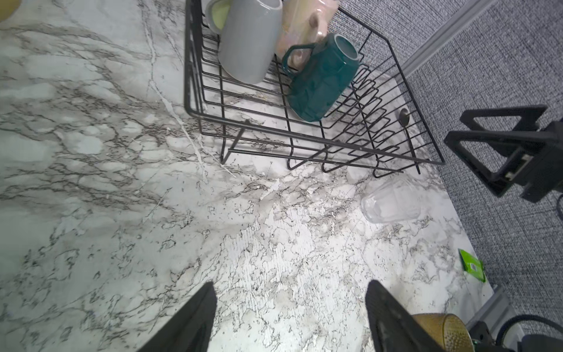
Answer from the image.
Left or right: where is the dark teal mug located at (317, 86) relative to the jaws?
right

For alignment with the rack located at (245, 114), what lateral step should the arm take, in cm?
7.0 cm left

Along the approach axis only, how far from the fingertips to the rack located at (245, 114), in cm?
~27.3 cm

tell me up or down in the wrist image to point at the dark teal mug located at (317, 86)
up

Along the approach direction, how far must the gripper still advance to reach the dark teal mug located at (317, 86), in cm?
~26.9 cm

in gripper frame, up/down to the rack located at (245, 114), in cm?
3.2 cm up

